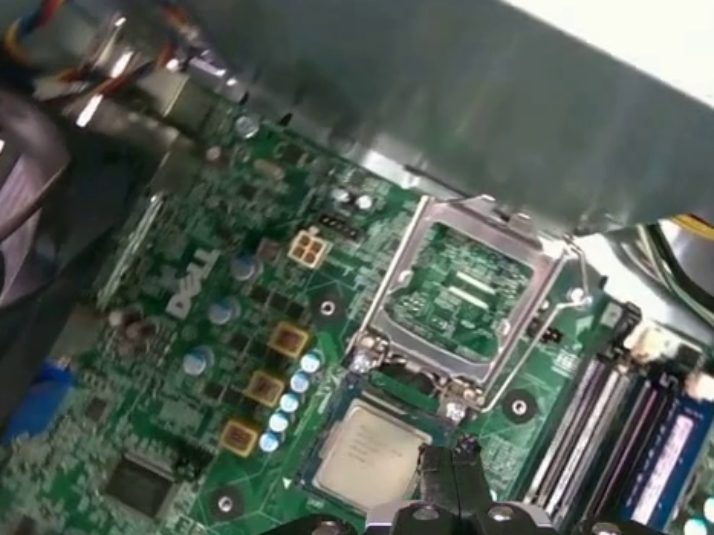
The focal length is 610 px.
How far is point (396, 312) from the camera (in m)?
0.212
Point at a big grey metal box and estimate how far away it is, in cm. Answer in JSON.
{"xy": [569, 26], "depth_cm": 7.5}
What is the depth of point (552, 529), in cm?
10.4
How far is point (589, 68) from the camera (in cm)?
8.1
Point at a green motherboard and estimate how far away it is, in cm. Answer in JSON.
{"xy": [202, 318], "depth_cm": 21.1}
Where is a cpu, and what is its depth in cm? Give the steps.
Pixel: (367, 453)
Edges: (350, 503), (396, 411)
Span in pixels = √((396 − 350)² + (503 − 411)²) = 103 px
Actual span ≈ 3.4 cm
Depth = focal length × actual span / span in pixels = 610 × 3.4 / 103 = 20.1 cm
